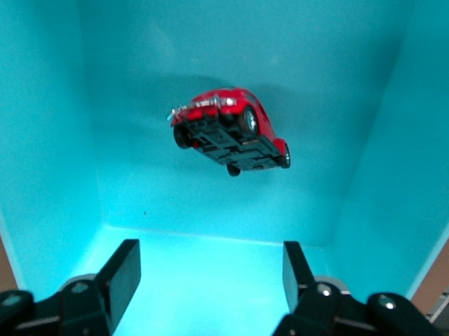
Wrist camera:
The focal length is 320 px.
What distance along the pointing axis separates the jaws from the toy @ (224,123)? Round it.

about 0.03 m

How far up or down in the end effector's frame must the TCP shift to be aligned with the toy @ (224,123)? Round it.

0.06 m up

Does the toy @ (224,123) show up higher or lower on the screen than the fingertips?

higher

